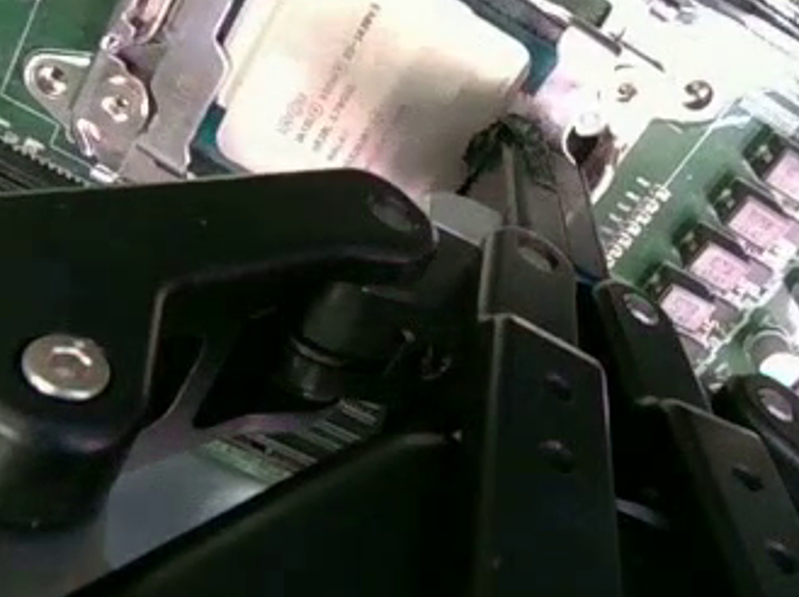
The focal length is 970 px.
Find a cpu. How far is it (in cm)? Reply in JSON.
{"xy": [375, 52], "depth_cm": 15.3}
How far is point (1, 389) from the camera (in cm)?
6.9
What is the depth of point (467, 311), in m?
0.11
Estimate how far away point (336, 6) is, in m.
0.15
